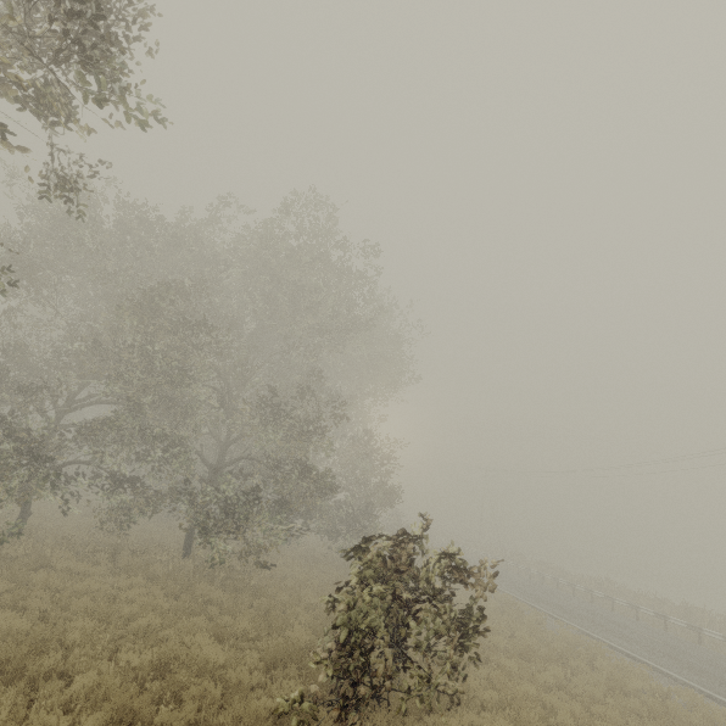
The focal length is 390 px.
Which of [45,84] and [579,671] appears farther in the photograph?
[579,671]

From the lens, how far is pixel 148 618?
30.4ft

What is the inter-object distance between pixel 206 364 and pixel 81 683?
10.1m

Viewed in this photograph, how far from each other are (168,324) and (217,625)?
972 cm

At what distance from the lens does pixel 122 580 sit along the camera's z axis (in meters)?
12.7

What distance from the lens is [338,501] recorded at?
85.2 feet

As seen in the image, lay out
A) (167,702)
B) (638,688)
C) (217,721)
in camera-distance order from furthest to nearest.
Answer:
(638,688) → (167,702) → (217,721)

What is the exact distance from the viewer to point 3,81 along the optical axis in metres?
5.43

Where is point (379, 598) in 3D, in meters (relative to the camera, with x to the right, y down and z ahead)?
(0.30, 4.12, 6.94)

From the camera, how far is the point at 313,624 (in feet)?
39.3

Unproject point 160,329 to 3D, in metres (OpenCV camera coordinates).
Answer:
(-7.28, -1.23, 14.16)

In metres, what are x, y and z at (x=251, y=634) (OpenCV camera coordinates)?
(-2.84, 6.91, 10.20)

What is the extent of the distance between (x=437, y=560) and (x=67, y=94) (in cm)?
1035

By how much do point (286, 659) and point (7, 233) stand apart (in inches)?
647

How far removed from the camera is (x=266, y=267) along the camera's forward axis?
1729 centimetres

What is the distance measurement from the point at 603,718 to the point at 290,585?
1129cm

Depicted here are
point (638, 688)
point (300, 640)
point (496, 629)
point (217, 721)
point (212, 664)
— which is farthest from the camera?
point (496, 629)

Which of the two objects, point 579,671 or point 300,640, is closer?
point 300,640

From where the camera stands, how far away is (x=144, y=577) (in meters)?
13.3

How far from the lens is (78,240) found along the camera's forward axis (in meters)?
14.6

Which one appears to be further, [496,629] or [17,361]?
[17,361]

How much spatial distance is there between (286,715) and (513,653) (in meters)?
8.93
